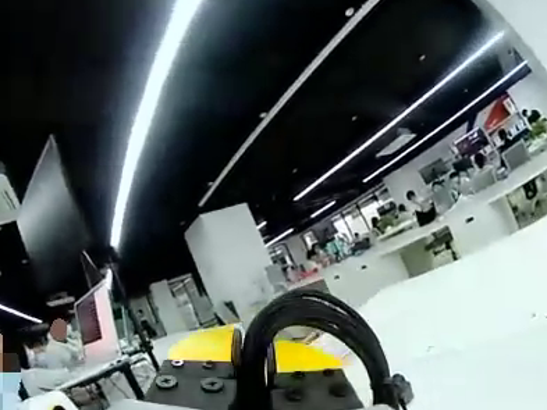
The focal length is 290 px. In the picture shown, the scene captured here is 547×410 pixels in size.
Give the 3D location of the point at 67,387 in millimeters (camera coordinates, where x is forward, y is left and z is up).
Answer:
(497, 510, -463)

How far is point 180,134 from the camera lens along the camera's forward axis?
310.0 centimetres

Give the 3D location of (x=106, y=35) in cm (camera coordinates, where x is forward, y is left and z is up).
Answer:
(169.1, 123.8, 129.8)

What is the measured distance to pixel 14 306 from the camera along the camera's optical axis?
11.512ft

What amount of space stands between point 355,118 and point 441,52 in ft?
5.628

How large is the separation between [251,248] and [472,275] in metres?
4.516

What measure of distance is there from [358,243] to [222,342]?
4406mm

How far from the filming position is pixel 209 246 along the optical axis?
15.984ft

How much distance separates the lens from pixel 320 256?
474.8 cm

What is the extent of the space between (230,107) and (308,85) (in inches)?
36.63

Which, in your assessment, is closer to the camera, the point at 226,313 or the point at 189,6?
the point at 189,6

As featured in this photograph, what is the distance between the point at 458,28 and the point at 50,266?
14.533ft

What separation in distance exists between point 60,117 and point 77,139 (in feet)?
1.227

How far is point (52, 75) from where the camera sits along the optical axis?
1.725 m

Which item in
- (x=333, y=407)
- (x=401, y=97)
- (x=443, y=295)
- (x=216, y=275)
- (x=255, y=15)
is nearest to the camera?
(x=333, y=407)

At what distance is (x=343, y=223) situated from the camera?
500.5cm

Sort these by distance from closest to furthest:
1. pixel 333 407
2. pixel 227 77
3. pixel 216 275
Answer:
pixel 333 407
pixel 227 77
pixel 216 275

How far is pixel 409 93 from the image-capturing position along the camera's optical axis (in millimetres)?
3977

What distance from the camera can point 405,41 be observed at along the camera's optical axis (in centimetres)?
280.0

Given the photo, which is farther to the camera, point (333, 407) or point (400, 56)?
point (400, 56)

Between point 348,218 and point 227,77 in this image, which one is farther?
point 348,218

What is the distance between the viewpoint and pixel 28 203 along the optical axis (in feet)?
2.841

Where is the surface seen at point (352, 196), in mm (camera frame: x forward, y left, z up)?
(5123, -1412, 150)
